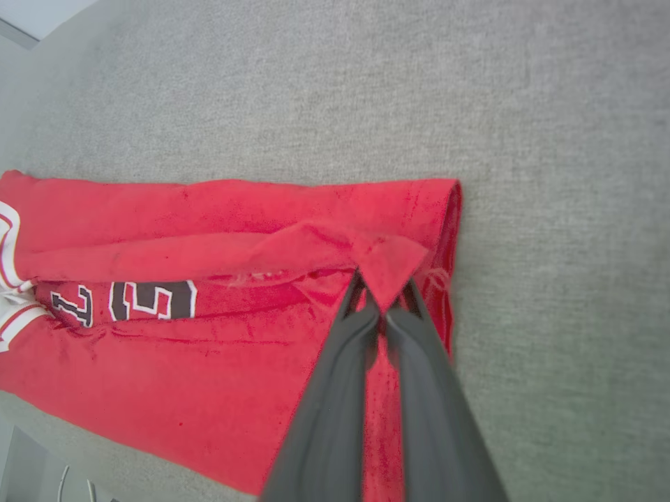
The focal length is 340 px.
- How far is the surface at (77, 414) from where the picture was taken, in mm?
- 236 millimeters.
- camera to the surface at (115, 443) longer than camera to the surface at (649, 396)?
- Yes.
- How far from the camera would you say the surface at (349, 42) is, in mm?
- 182 millimeters.
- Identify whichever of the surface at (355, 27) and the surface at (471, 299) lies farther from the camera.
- The surface at (355, 27).
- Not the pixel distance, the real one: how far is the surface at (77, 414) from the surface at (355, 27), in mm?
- 296 millimeters.
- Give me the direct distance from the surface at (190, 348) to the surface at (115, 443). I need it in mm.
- 103 millimeters.
